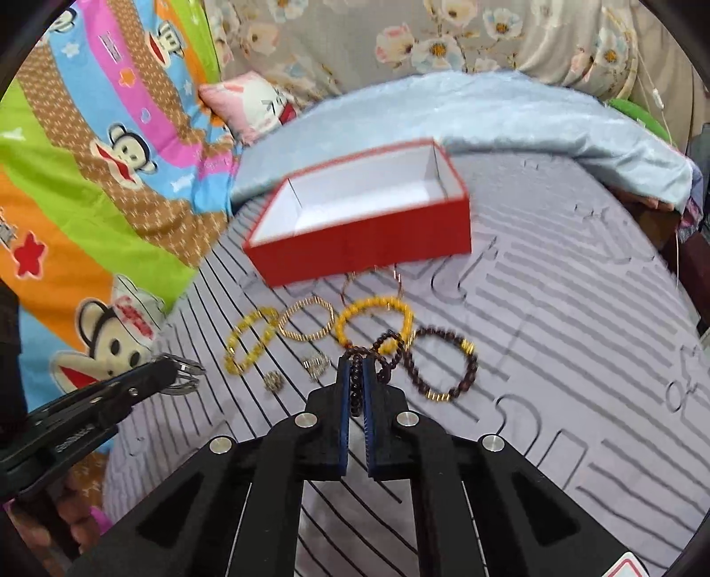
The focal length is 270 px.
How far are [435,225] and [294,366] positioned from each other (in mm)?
178

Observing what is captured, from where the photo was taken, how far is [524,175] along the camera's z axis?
319 millimetres

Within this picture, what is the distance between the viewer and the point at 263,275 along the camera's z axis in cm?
29.7

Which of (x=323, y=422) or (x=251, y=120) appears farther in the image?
(x=251, y=120)

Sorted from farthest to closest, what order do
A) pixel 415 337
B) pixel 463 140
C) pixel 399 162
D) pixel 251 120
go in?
pixel 251 120, pixel 463 140, pixel 399 162, pixel 415 337

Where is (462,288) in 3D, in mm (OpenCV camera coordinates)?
(94, -9, 234)

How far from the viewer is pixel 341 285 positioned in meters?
0.283

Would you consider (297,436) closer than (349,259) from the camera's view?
Yes

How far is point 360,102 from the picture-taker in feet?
2.758

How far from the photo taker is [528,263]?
224mm

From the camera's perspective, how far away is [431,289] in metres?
0.244

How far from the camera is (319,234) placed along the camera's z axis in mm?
249

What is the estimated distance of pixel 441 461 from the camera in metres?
0.053

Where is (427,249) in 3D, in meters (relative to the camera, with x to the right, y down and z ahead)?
(0.068, -0.048, 0.256)

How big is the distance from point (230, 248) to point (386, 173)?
10.84 inches

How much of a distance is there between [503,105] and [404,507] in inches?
31.50

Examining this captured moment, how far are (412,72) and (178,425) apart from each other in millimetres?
1334

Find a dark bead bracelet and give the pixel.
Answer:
(355,386)
